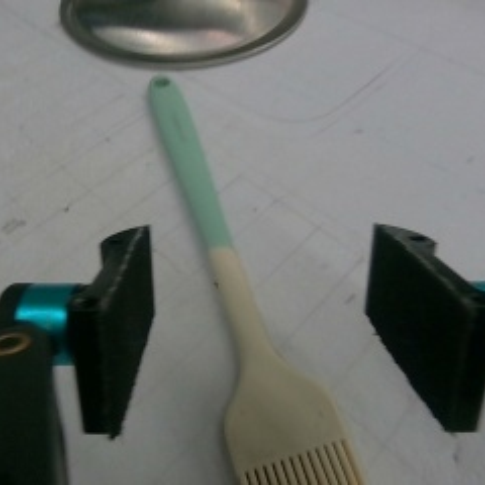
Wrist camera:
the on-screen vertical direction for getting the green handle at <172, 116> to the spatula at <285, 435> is down
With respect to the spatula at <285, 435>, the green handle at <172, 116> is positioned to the left in the frame.
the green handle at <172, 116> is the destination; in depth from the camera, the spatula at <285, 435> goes farther
